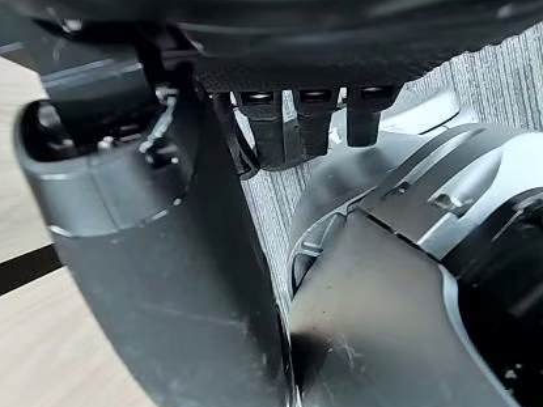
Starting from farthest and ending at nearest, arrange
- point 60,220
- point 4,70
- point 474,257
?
1. point 4,70
2. point 474,257
3. point 60,220

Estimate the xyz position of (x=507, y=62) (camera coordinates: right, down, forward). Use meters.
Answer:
(0.322, -0.194, 0.543)

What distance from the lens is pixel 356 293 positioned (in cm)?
10.0

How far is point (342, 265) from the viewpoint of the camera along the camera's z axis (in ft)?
0.368

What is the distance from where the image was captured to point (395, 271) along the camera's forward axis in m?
0.090

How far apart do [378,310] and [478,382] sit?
0.092 ft

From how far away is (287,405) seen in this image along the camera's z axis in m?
0.101

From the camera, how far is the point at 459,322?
2.80 inches

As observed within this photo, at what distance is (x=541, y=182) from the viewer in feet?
0.301

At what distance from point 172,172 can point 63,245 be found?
2.1 cm

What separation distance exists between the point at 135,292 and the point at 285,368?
4.9cm

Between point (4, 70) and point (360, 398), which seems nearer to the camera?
point (360, 398)

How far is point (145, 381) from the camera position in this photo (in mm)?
79

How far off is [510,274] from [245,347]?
0.052 m

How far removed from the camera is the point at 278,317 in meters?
0.097

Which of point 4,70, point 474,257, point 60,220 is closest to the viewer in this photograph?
point 60,220

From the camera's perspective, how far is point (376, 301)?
3.60 inches

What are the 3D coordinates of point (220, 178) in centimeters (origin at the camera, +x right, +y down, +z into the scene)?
(-0.9, -0.4, 6.6)

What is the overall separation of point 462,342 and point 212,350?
44 mm

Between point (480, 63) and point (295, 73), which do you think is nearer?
point (295, 73)

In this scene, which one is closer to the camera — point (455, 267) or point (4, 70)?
point (455, 267)

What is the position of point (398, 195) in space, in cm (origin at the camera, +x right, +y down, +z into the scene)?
(3.5, -0.2, 10.9)

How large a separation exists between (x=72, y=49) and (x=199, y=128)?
2.0 centimetres
